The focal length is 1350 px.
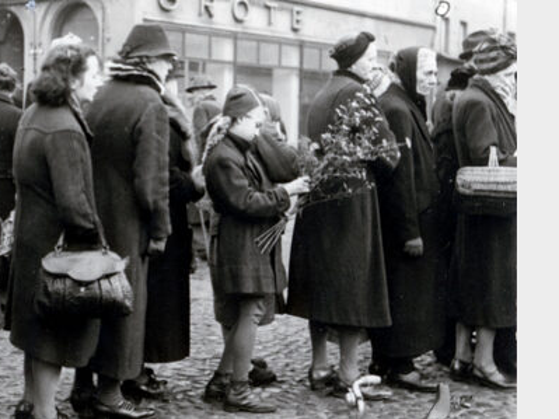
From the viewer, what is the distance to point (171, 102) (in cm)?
615

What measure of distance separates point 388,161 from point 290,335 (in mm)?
974

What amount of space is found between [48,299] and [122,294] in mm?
320

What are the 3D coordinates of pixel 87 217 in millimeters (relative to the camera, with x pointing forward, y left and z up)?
(5715, 820, -36)

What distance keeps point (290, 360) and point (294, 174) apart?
3.06ft

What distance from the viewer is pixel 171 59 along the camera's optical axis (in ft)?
19.9

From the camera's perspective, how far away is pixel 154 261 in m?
6.30

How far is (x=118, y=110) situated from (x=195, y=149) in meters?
0.51

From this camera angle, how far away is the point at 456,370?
6680mm

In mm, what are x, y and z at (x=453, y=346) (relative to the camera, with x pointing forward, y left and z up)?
(6770, -858, -681)

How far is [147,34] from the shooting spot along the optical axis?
594 centimetres

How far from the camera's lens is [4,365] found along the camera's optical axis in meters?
6.12

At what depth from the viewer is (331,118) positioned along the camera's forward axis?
6363 mm

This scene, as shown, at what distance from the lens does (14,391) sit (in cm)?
610

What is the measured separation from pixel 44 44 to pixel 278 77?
43.9 inches

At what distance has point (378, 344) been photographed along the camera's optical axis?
6651mm

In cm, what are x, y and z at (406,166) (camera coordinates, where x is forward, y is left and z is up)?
(656, -61, 21)

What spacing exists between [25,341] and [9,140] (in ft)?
2.97
